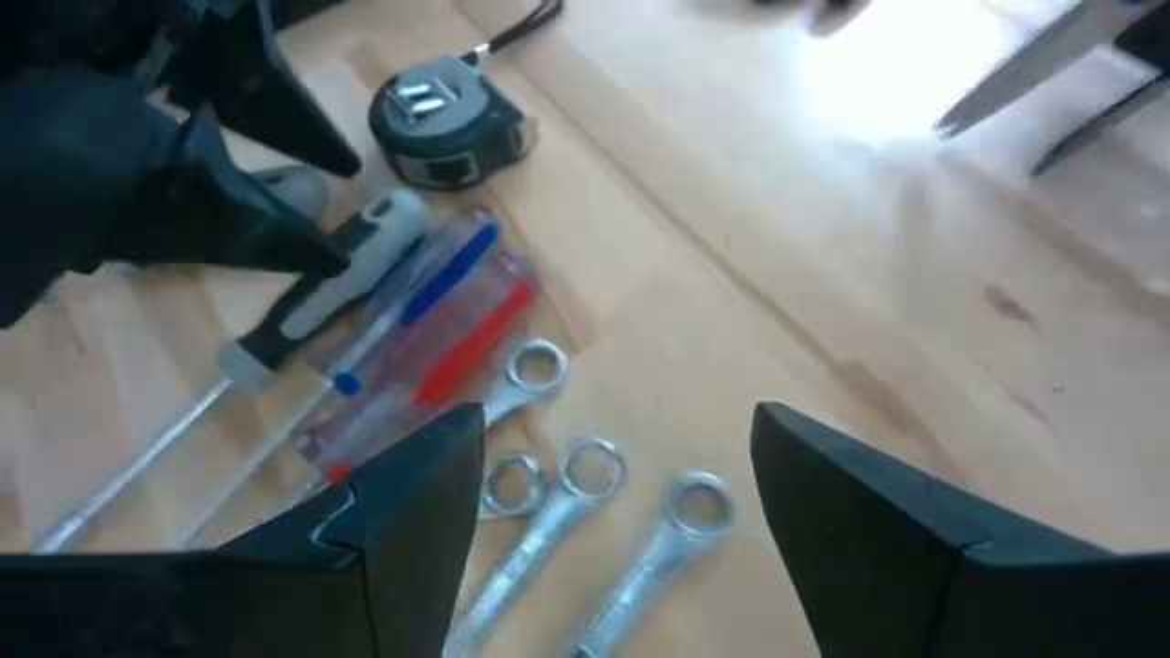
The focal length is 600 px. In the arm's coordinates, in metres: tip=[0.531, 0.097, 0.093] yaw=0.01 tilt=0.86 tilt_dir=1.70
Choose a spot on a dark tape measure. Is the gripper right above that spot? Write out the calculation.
Dark tape measure: at (452, 130)
Going straight down, the gripper lands at: (654, 523)
Offset right in the picture ≈ -0.077 m
Offset up in the picture ≈ 0.160 m
Picture right, in the arm's axes = (cos(yaw), sin(yaw)) = (cos(0.01), sin(0.01)) = (1.000, 0.010)
Picture up, in the arm's axes = (-sin(yaw), cos(yaw)) = (-0.010, 1.000)
Move = offset right * picture right + offset up * picture up = -0.077 * (1.000, 0.010) + 0.160 * (-0.010, 1.000) = (-0.079, 0.159) m
New position = tip + move = (0.531, 0.097) + (-0.079, 0.159) = (0.452, 0.256) m
Distance to move = sqrt((-0.079)^2 + 0.159^2) = 0.178 m
Lined up (within 0.02 m)? 0.178 >= 0.02, so no
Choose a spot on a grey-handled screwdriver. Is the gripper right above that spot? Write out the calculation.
Grey-handled screwdriver: at (379, 234)
Going straight down, the gripper lands at: (654, 523)
Offset right in the picture ≈ -0.101 m
Offset up in the picture ≈ 0.106 m
Picture right, in the arm's axes = (cos(yaw), sin(yaw)) = (cos(0.01), sin(0.01)) = (1.000, 0.010)
Picture up, in the arm's axes = (-sin(yaw), cos(yaw)) = (-0.010, 1.000)
Move = offset right * picture right + offset up * picture up = -0.101 * (1.000, 0.010) + 0.106 * (-0.010, 1.000) = (-0.102, 0.105) m
New position = tip + move = (0.531, 0.097) + (-0.102, 0.105) = (0.429, 0.202) m
Distance to move = sqrt((-0.102)^2 + 0.105^2) = 0.146 m
Lined up (within 0.02 m)? 0.146 >= 0.02, so no
